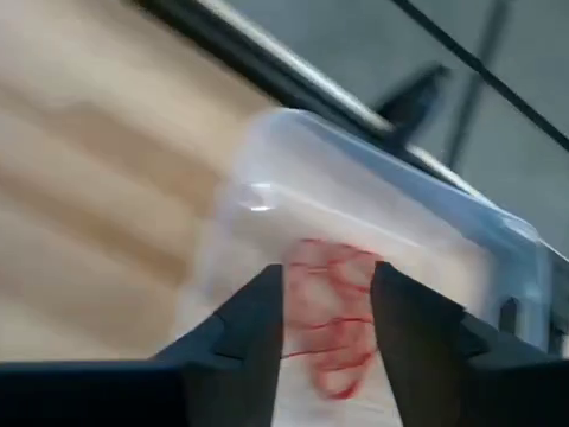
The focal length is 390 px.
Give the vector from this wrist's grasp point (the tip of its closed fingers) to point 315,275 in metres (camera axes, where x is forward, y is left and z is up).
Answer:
(0.144, -0.007, -0.022)

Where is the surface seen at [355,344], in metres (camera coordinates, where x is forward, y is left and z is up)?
(0.253, -0.047, -0.087)

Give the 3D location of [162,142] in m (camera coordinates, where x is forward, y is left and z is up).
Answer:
(0.234, 0.073, 0.042)

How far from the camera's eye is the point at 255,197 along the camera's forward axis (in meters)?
0.249

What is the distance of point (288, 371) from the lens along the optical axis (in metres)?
0.234

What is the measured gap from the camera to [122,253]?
21.4cm

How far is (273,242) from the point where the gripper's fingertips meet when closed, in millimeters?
140

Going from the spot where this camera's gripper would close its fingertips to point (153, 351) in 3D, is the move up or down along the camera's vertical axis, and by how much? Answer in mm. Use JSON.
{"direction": "down", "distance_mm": 56}

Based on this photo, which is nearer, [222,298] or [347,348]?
[222,298]

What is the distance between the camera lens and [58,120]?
214mm

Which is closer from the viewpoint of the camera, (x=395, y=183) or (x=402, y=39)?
(x=395, y=183)

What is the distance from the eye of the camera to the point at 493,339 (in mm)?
63

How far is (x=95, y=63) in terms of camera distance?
0.228 m

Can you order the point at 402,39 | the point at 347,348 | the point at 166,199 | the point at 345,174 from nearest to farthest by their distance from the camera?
1. the point at 166,199
2. the point at 347,348
3. the point at 345,174
4. the point at 402,39

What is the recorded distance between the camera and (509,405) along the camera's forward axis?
0.047 m

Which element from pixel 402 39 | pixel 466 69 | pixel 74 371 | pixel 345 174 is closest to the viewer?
pixel 74 371

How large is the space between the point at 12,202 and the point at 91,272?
0.053 metres

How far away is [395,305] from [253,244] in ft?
0.543

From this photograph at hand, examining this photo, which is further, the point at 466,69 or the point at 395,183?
the point at 466,69

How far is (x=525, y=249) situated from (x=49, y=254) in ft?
1.105

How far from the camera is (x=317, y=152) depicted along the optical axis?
0.895 ft

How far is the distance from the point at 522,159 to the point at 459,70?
0.485 metres

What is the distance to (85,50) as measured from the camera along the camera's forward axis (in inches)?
8.94

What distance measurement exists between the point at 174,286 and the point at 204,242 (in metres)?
0.030

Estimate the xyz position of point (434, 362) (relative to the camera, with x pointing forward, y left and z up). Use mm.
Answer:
(66, -26, -26)

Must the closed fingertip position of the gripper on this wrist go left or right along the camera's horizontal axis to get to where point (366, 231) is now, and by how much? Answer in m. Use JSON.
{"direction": "right", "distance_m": 0.045}

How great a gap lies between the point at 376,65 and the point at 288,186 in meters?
1.358
